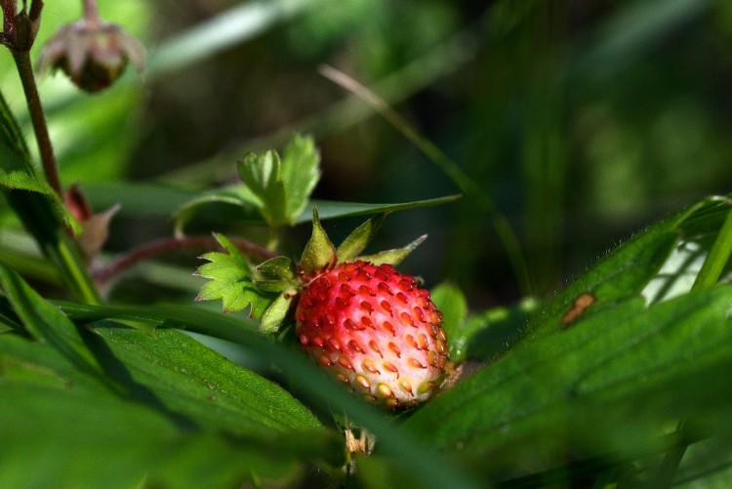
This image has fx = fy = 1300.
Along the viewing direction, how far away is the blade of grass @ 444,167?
14.1 cm
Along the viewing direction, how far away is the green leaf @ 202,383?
10.2 cm
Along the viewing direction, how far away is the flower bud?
12.9 cm
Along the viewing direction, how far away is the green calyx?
11.3 cm
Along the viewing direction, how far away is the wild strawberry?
10.8 cm
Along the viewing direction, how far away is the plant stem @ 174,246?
13.0 cm
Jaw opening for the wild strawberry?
1.4 cm
